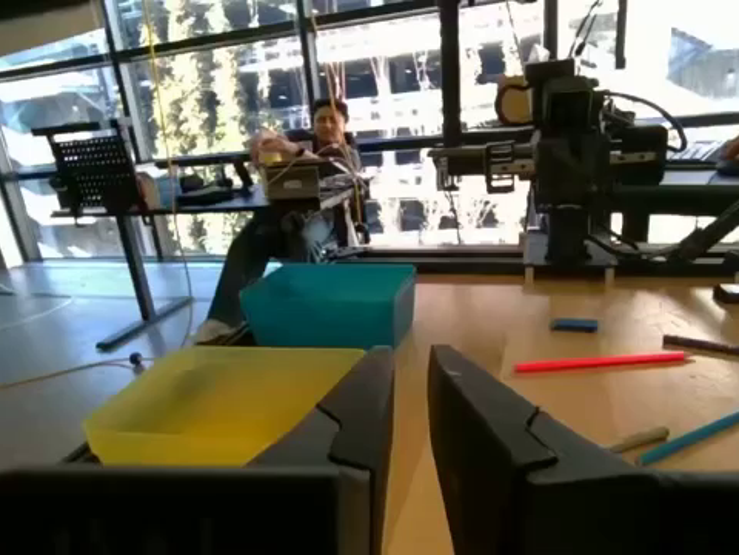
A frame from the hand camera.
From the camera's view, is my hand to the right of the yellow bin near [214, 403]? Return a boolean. True
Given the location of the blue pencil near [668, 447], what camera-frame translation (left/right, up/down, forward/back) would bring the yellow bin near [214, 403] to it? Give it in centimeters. Right by 36.1 cm, down by 1.2 cm, back by 9.1 cm.
